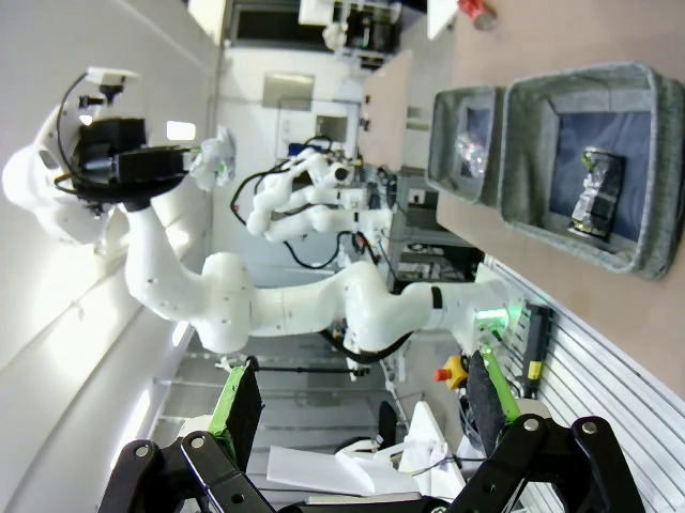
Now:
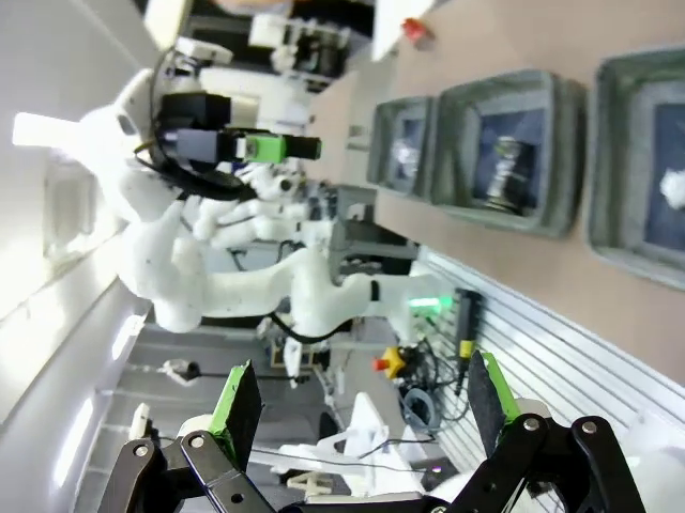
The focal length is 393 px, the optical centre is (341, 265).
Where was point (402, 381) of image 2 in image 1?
[465, 393]
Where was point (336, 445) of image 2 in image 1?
[392, 457]
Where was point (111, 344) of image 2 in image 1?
[170, 334]
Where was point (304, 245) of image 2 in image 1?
[362, 235]
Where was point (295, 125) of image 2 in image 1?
[352, 104]
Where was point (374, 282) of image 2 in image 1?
[435, 289]
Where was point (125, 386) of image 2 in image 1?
[184, 376]
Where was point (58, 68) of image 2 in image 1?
[97, 64]
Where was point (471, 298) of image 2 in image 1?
[542, 316]
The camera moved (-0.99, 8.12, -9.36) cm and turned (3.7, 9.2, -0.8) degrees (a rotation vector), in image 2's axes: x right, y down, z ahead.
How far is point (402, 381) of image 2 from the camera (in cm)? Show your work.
In image 1: (465, 393)
Lens distortion: too large to triangulate
Estimated depth ~ 115.1 cm
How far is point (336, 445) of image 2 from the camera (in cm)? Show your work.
In image 1: (392, 457)
Lens distortion: too large to triangulate
Estimated depth ~ 115.2 cm
